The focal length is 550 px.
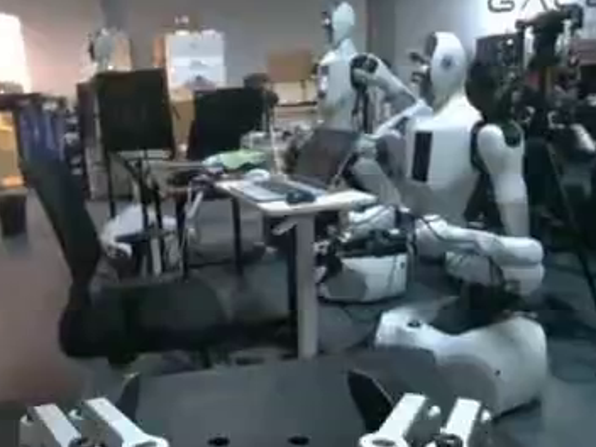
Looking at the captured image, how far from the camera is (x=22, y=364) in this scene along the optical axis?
2.471m

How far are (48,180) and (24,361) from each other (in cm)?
129.6

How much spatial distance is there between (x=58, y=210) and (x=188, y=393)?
1205 millimetres

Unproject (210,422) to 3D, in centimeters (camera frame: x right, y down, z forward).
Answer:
(-9.6, 21.8, 58.9)

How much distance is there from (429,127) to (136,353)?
4.292 feet

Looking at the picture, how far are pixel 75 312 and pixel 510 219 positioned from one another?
149.6 cm

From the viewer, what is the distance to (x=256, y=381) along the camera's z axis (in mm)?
676

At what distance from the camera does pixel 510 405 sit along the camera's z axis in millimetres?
1958

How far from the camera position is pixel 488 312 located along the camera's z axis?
84.76 inches

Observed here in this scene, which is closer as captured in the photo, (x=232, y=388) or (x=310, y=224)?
(x=232, y=388)

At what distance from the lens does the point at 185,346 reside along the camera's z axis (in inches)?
69.23

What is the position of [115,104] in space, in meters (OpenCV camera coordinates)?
(-0.852, -0.558, 2.517)

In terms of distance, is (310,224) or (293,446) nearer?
(293,446)

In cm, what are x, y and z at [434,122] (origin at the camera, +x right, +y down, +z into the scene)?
(48.6, -36.4, 212.0)

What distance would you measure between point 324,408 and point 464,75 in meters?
1.872

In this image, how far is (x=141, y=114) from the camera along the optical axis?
252.2 cm

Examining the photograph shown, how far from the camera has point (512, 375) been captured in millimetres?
1919

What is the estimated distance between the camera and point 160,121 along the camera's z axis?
2.525 meters

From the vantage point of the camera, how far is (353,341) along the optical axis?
2.592 metres

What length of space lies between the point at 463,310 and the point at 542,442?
0.539 metres
